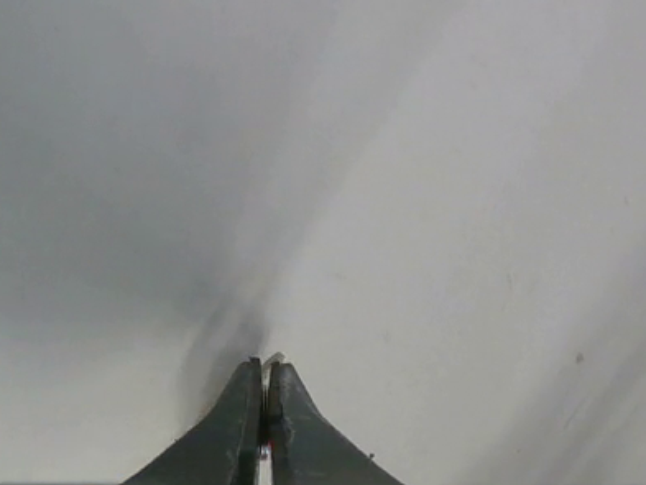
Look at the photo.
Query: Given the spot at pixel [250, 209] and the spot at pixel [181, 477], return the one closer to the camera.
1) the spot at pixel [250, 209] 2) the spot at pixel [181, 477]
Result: 2)
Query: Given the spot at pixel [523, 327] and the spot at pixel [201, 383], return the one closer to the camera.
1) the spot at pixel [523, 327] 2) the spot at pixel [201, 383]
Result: 2)
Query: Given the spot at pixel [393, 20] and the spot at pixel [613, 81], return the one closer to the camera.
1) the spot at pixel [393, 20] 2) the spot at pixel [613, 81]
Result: 1)
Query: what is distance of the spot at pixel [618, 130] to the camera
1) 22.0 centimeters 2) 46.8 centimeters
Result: 1)
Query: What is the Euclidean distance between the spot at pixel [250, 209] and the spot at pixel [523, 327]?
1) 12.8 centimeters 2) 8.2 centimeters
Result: 1)
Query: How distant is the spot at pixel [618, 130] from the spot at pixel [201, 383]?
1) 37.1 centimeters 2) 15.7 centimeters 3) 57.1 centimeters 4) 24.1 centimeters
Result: 2)
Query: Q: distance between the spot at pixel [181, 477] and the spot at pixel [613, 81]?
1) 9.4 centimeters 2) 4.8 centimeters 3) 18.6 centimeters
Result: 3)
